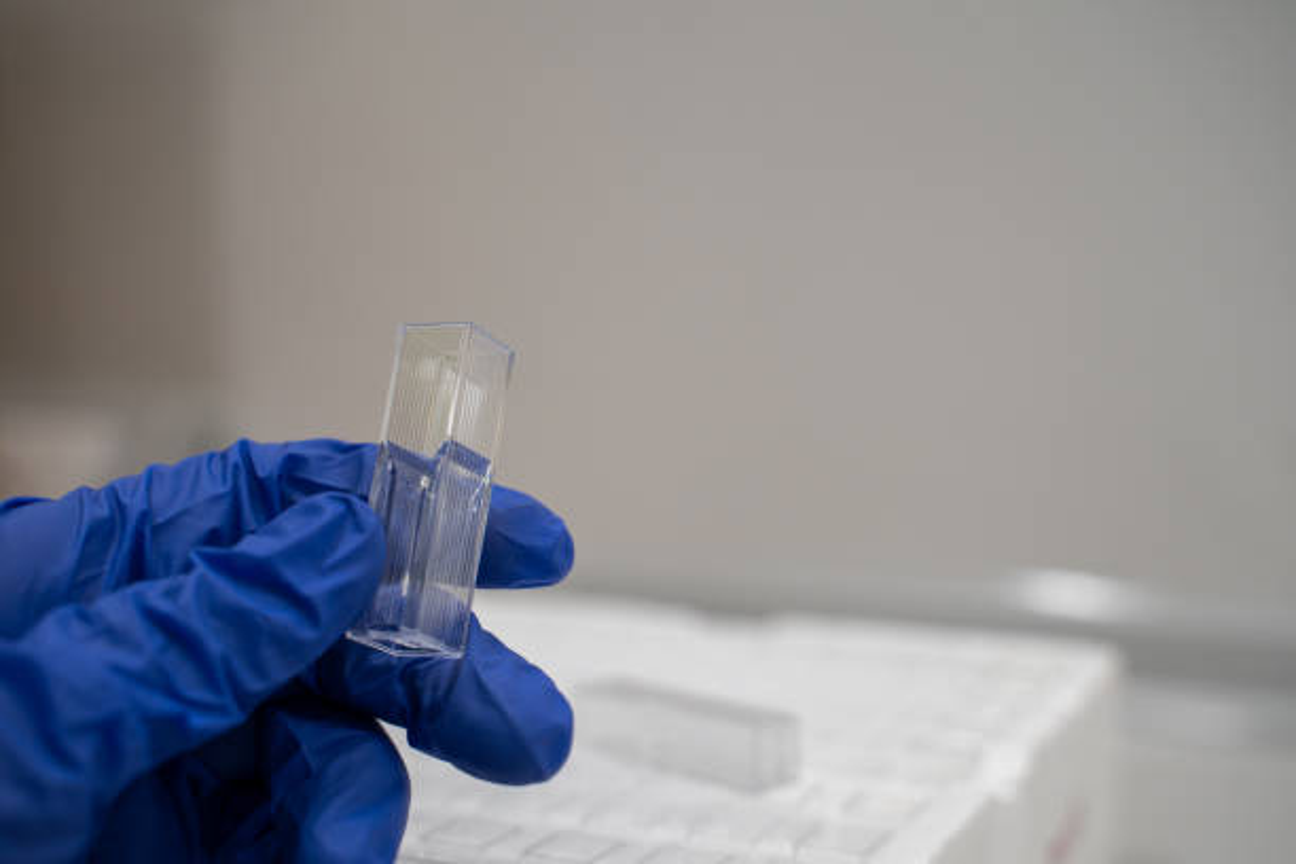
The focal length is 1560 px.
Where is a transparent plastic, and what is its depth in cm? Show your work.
Location: (437, 486)
Opposite edges: (411, 651), (458, 325)
Apparent size = sqrt((458 - 411)^2 + (651 - 325)^2) = 329 px
Actual size: about 4.4 cm
Distance = focal length * actual size / apparent size = 1560 * 4.4 / 329 = 20.9 cm
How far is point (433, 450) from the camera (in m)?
0.208
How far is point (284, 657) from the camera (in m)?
0.190
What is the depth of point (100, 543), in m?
0.209
